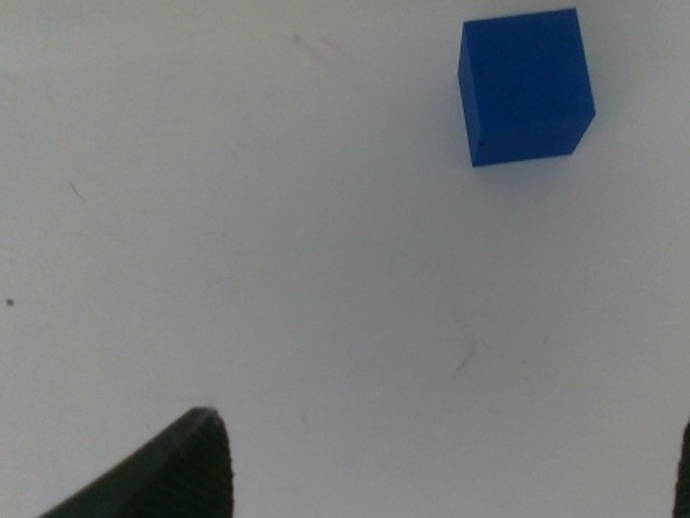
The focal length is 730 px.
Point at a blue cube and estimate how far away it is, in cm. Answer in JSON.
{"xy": [526, 95], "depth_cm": 31.4}
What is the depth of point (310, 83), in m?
0.372
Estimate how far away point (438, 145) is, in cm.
36.4
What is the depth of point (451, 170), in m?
0.361
